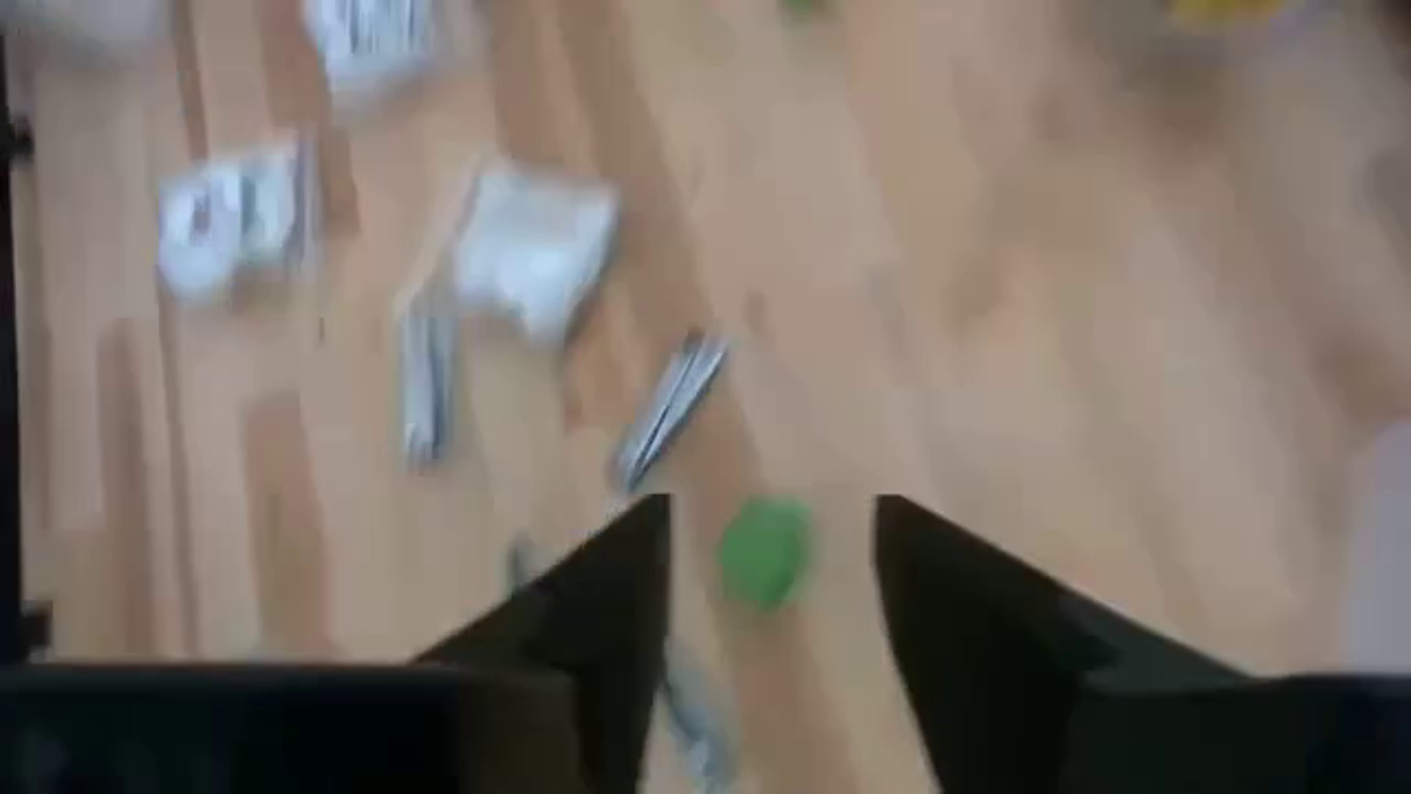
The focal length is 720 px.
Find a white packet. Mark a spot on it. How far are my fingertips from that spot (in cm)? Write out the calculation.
Where the fingertips would meet: at (778, 523), depth ≈ 10.9 cm
White packet: at (243, 206), depth ≈ 37.5 cm
Forward = object depth − fingertip depth = 37.5 − 10.9 = 26.6 cm
Right of the fingertips ≈ -25.6 cm
Down from the fingertips ≈ -12.1 cm
Total distance = √(forward² + right² + down²) = √(26.6² + (-25.6)² + (-12.1)²) = 38.9 cm
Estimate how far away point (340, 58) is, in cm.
38.3
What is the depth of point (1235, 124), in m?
0.305
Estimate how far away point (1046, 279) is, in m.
0.308
